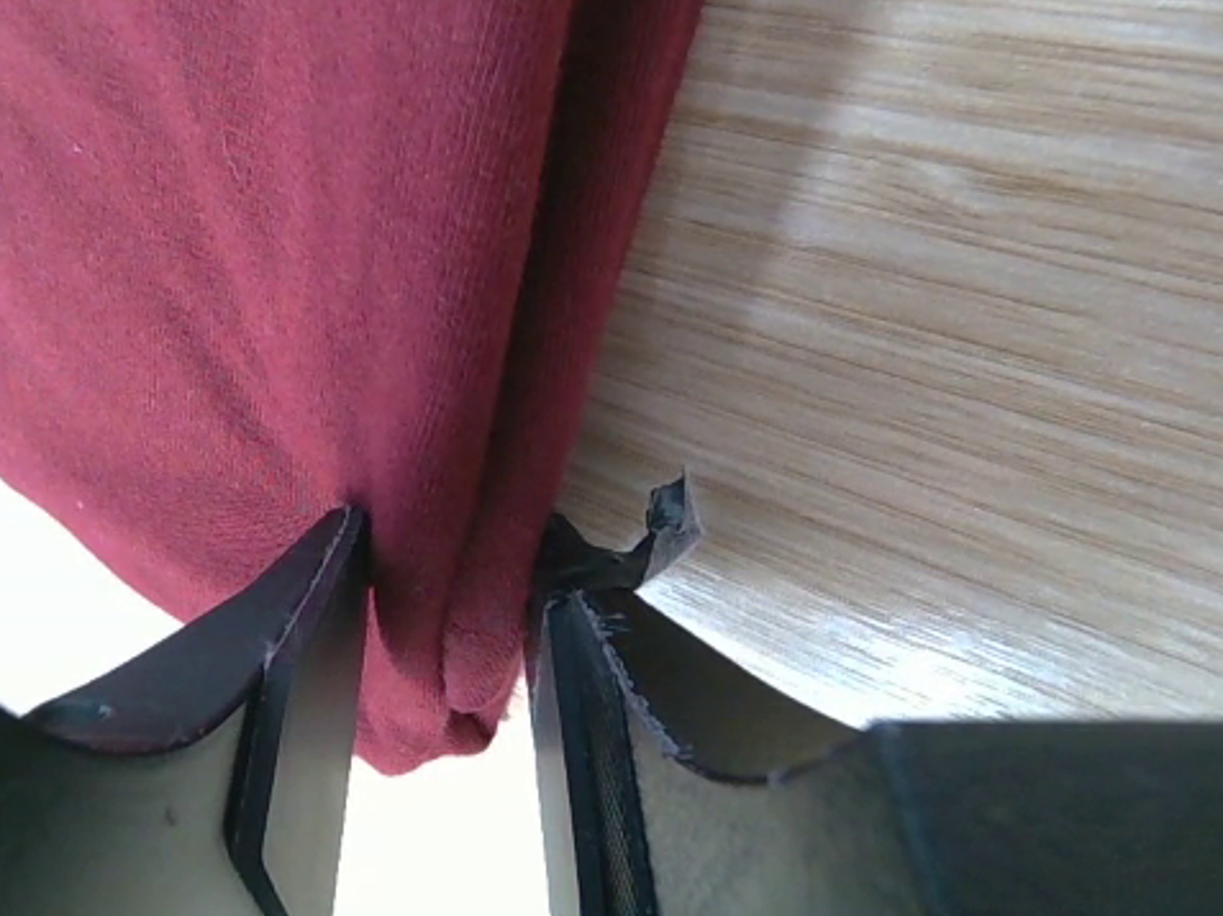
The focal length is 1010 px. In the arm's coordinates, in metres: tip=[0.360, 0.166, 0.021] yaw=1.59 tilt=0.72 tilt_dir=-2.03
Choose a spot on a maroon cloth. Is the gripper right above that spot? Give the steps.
Maroon cloth: at (211, 134)
Where the gripper would land: (482, 500)
Error right in the picture ≈ -0.025 m
Error up in the picture ≈ 0.057 m
Picture right, in the arm's axes = (cos(yaw), sin(yaw)) = (cos(1.59), sin(1.59)) = (-0.019, 1.000)
Picture up, in the arm's axes = (-sin(yaw), cos(yaw)) = (-1.000, -0.019)
Move = error right * picture right + error up * picture up = -0.025 * (-0.019, 1.000) + 0.057 * (-1.000, -0.019) = (-0.057, -0.026) m
New position = tip + move = (0.360, 0.166) + (-0.057, -0.026) = (0.303, 0.140) m
Length of the move = sqrt((-0.057)^2 + (-0.026)^2) = 0.063 m
Lined up (within 0.02 m)? 0.063 >= 0.02, so no
